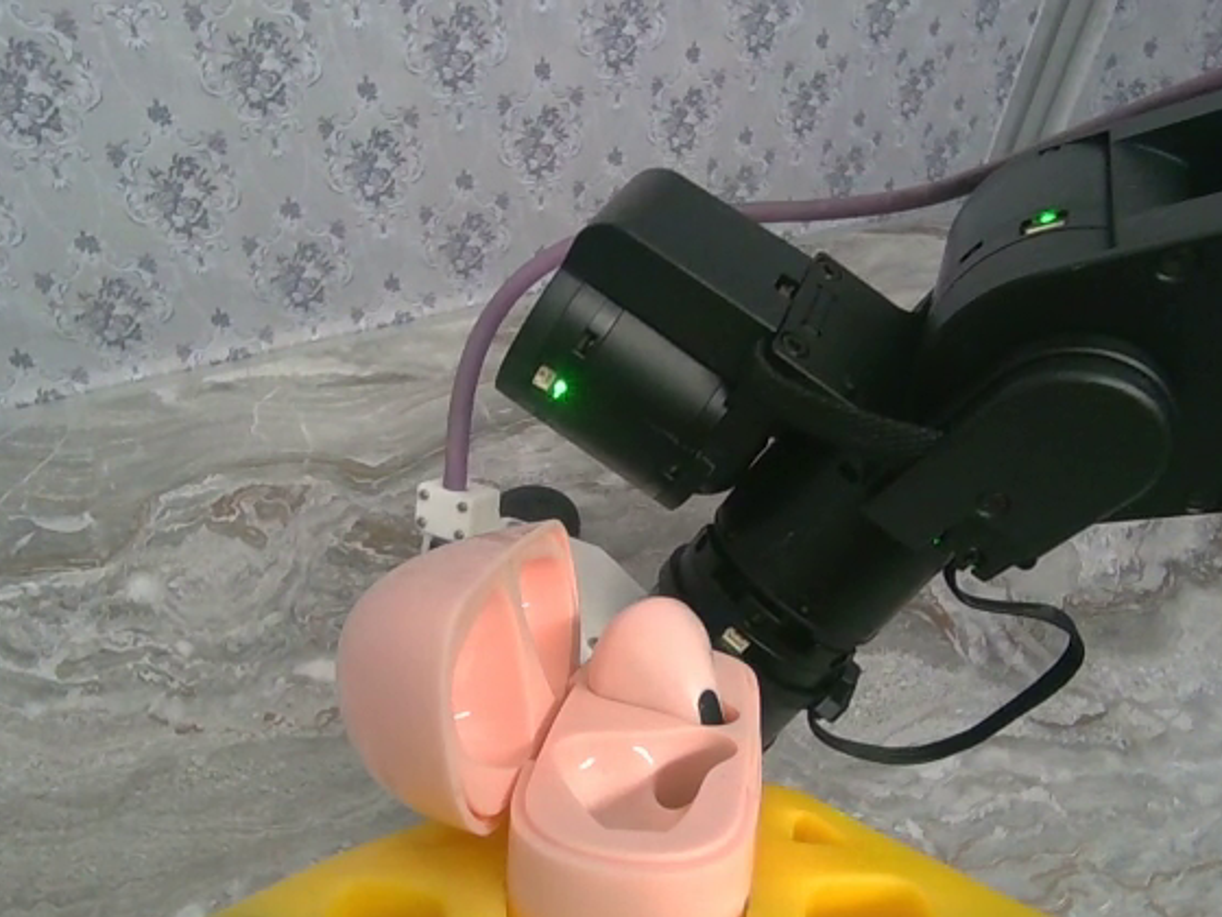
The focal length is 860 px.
> Which of the lid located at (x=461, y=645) or the earbud located at (x=651, y=664) would be the wrong answer to 'which is bigger in real life?'
a) the lid
b) the earbud
b)
> Which one would be too big for the other's tight-fitting case, the earbud located at (x=651, y=664) or the lid?
a) the lid
b) the earbud
a)
> If the box drawn around the lid is expanded until it covers the earbud located at (x=651, y=664) too, which vertical edge of the box stays where it was, the left or right one?
a) left
b) right
a)
> Suppose someone rolled the earbud located at (x=651, y=664) directly at the lid. Would it head toward the right or left of the photo?
a) left
b) right
a)
